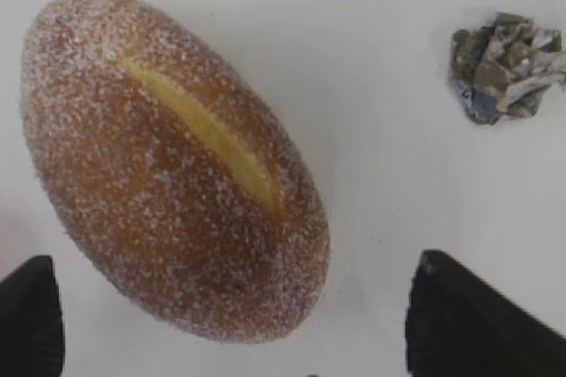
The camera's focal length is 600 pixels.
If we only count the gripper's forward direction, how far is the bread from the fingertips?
Approximately 2.8 cm.

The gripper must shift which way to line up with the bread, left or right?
Left.

